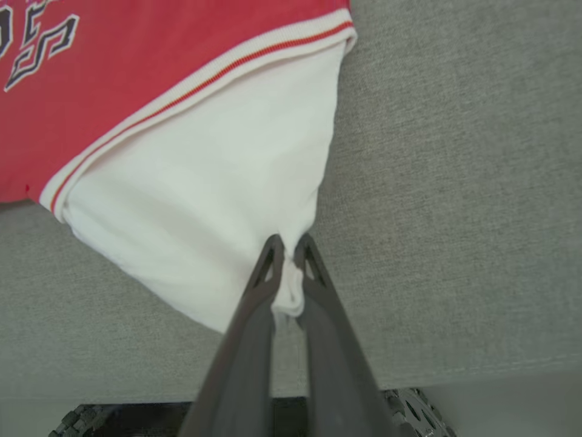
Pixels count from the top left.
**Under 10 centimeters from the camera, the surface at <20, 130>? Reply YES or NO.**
NO

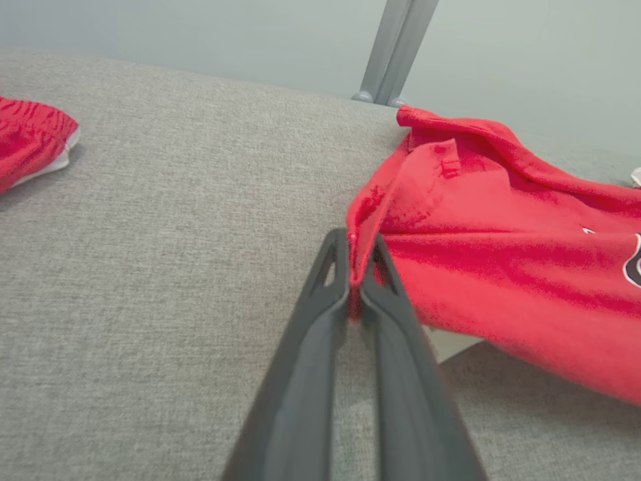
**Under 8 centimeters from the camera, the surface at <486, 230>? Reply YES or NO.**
NO

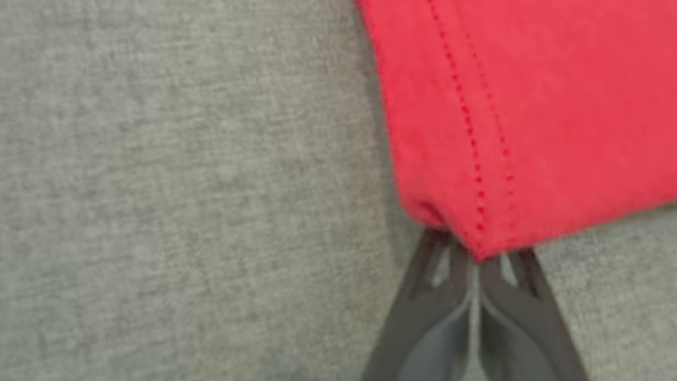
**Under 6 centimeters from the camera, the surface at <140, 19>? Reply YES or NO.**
NO

